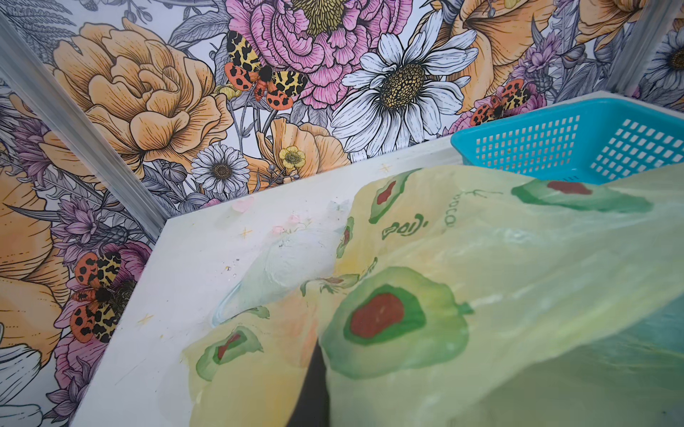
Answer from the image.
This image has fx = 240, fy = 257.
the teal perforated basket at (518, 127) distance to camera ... 39.0 cm.
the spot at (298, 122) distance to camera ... 53.2 cm.
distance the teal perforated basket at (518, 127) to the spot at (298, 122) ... 40.9 cm.
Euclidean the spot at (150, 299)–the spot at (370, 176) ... 46.4 cm.
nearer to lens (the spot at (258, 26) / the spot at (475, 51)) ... The spot at (258, 26).
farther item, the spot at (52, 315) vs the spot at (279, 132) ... The spot at (279, 132).
